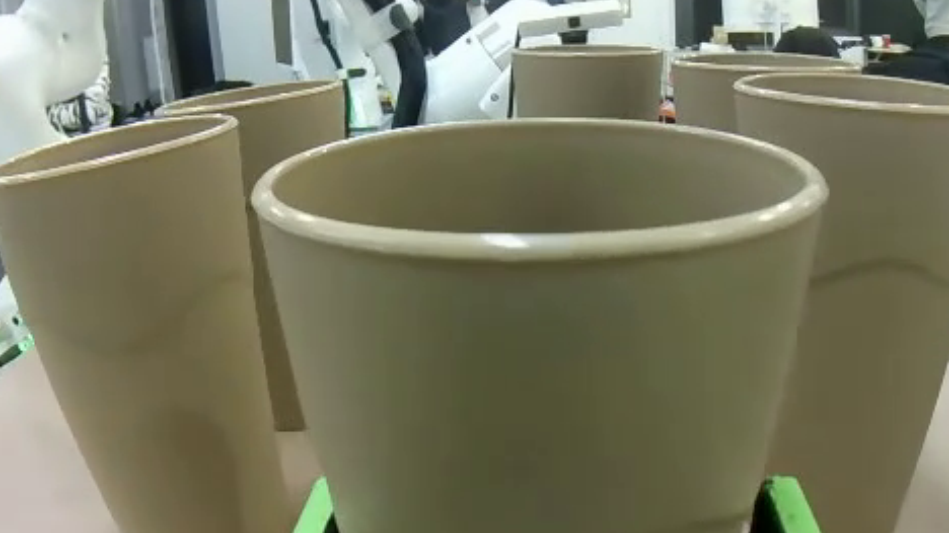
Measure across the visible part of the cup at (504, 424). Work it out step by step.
Real size ≈ 5.6 cm
Opposite edges: (311, 430), (773, 416)
Size in the image = √((773 − 311)² + (430 − 416)²) = 462 px
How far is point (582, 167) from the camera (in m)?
0.125
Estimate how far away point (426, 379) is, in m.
0.071
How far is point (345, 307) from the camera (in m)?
0.071
